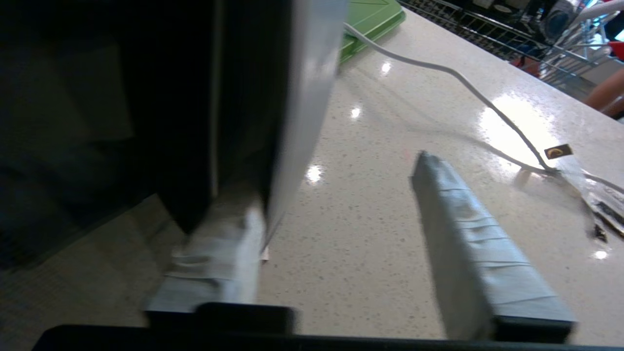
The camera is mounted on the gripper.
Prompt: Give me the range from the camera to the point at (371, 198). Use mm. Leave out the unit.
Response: 325

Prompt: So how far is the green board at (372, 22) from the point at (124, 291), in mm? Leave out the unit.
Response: 485

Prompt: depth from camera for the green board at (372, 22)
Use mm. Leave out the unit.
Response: 498

